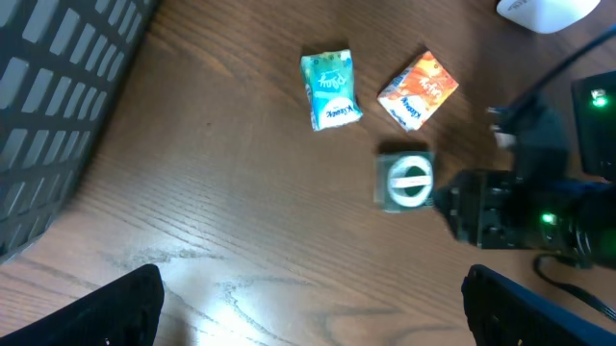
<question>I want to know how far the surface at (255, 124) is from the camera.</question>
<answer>33.5 cm</answer>
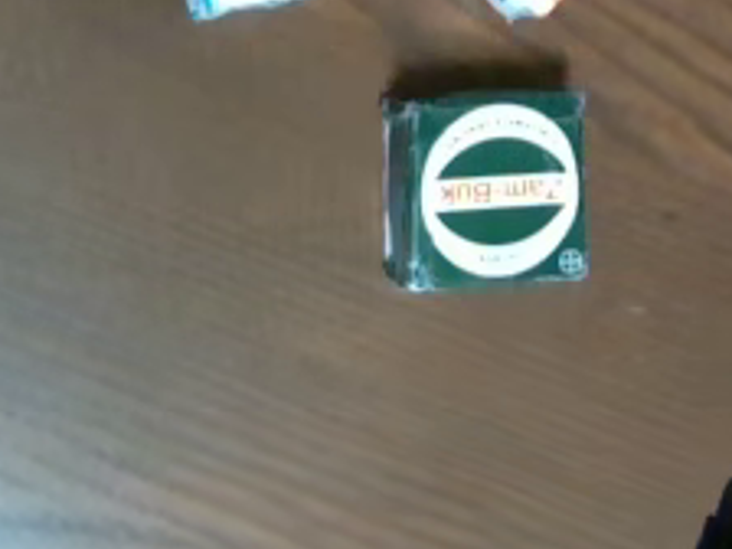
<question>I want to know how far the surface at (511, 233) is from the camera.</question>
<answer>35.8 cm</answer>
